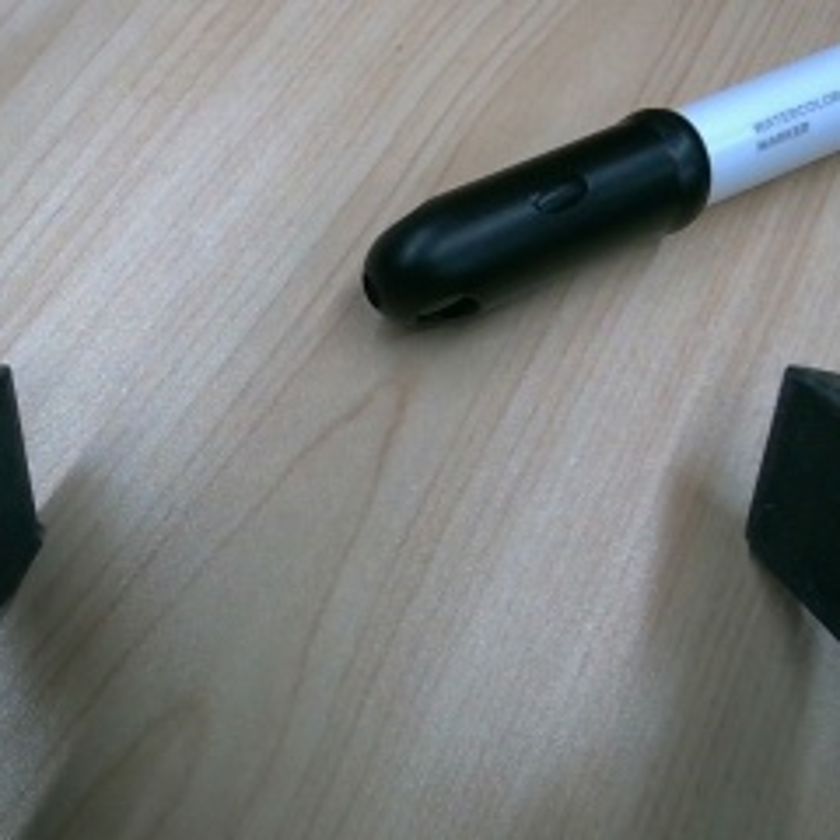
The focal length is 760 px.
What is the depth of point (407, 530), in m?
0.096
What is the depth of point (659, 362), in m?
0.105
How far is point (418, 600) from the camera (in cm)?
9.2
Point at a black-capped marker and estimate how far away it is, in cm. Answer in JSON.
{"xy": [621, 183], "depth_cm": 9.8}
